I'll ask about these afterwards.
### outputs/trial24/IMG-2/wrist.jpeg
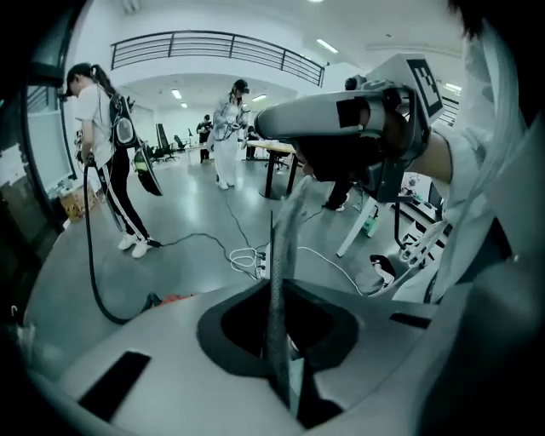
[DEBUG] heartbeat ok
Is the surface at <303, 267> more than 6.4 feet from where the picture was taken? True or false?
False.

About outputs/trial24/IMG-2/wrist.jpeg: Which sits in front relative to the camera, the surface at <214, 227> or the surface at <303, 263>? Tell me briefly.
The closer one is the surface at <303, 263>.

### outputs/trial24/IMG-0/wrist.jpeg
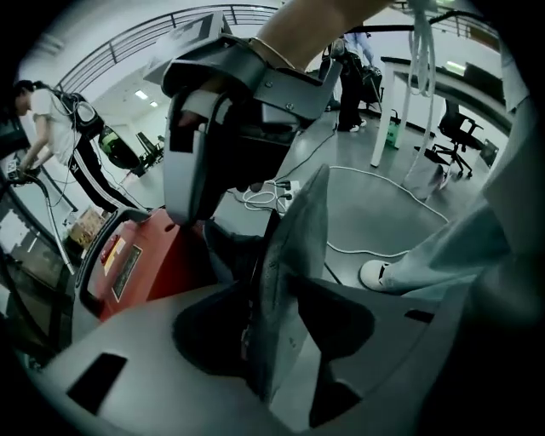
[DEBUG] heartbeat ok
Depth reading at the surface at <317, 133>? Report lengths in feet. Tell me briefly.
Depth: 4.9 feet.

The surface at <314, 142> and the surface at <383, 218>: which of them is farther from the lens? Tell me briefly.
That's the surface at <314, 142>.

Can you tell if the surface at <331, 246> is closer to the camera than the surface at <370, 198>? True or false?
True.

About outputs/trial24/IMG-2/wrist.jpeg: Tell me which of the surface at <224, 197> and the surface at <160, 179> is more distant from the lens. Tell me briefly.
The surface at <160, 179>, it's more distant.

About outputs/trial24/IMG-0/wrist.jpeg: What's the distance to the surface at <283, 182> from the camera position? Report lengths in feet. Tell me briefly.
Maybe 2.9 feet.

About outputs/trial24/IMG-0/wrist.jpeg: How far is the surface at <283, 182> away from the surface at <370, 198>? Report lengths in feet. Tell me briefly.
1.9 feet

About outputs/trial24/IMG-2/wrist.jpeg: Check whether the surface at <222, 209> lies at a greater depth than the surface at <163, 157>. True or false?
False.

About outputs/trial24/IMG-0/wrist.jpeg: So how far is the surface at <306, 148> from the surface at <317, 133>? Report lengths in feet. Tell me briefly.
I get 1.8 feet.

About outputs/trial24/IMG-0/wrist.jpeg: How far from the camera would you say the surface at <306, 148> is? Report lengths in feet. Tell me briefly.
The surface at <306, 148> sits about 4.1 feet away.

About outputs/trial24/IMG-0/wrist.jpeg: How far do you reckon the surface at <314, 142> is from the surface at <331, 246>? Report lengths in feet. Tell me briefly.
approx 4.1 feet

